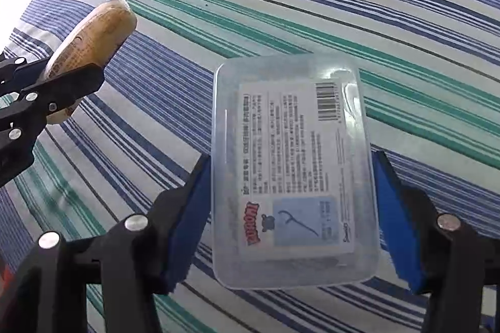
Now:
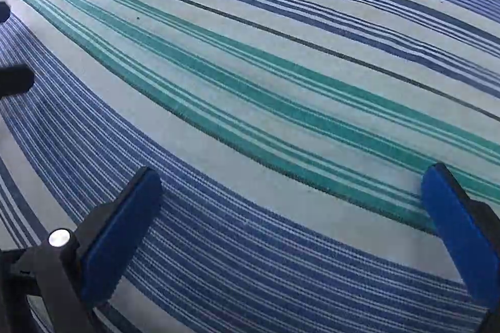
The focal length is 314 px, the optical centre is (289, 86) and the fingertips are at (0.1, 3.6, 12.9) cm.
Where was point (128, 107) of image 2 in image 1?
[212, 64]
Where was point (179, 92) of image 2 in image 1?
[245, 51]
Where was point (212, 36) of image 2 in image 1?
[261, 15]
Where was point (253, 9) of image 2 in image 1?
out of view
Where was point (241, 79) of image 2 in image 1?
[283, 41]
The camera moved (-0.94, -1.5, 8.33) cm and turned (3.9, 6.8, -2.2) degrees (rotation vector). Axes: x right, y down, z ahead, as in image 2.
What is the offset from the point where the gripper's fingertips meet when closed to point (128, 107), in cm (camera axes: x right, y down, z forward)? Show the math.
Same point in image 1: (212, 64)
Lens distortion: too large to triangulate
Depth ≈ 13.2 cm
Right of the camera ≈ -7.5 cm
Down from the camera ≈ 1.0 cm
Offset = (right, down, depth) - fingertips = (-7.5, 1.0, 13.2) - (0.1, 3.6, 12.9) = (-7.6, -2.6, 0.3) cm
Would closing now pinch that exact spot? no
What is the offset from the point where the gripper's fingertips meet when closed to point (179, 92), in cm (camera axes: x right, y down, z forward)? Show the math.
Same point in image 1: (245, 51)
Lens distortion: too large to triangulate
Depth ≈ 13.7 cm
Right of the camera ≈ -5.0 cm
Down from the camera ≈ 0.3 cm
Offset = (right, down, depth) - fingertips = (-5.0, 0.3, 13.7) - (0.1, 3.6, 12.9) = (-5.1, -3.3, 0.8) cm
Would closing now pinch that exact spot? no
